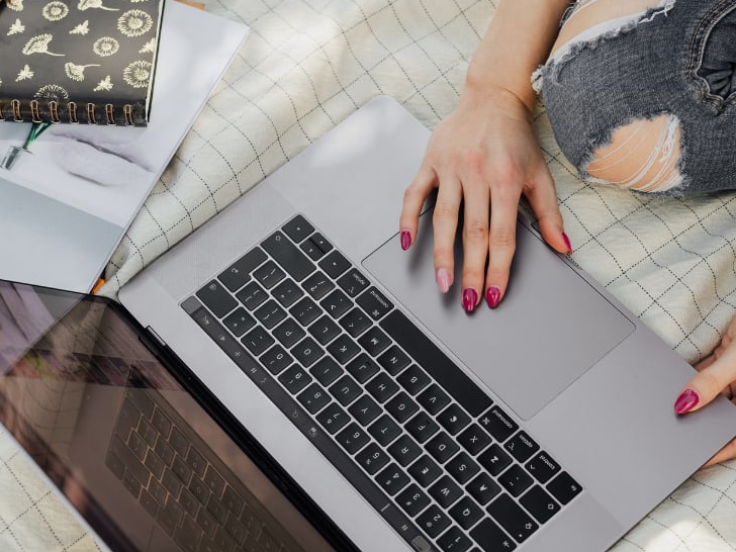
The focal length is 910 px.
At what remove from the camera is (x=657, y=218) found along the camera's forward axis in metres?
1.00

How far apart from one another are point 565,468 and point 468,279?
20 cm

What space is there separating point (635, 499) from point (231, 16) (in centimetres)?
75

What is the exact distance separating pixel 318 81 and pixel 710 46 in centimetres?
44

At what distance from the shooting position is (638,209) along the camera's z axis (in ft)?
3.31

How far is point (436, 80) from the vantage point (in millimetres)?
1112

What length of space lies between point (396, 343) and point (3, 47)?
0.55 m

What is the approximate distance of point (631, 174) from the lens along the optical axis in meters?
0.96

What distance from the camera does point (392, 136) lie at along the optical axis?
1.01 m

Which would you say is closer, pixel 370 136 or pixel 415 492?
pixel 415 492

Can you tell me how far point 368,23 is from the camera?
113cm

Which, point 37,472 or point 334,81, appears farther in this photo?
point 334,81

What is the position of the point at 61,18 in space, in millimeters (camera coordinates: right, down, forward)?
(-346, -290, 1039)

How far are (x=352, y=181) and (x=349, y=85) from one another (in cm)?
17

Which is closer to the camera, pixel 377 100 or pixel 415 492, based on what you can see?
pixel 415 492

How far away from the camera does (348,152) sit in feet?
3.28

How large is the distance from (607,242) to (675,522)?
0.99 feet

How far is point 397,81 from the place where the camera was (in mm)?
1109

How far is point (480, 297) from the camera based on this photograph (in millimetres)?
901

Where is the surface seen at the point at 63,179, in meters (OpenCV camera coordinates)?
(-0.33, -0.10, 1.00)

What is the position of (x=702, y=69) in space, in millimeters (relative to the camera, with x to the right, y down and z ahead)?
(334, -207, 905)
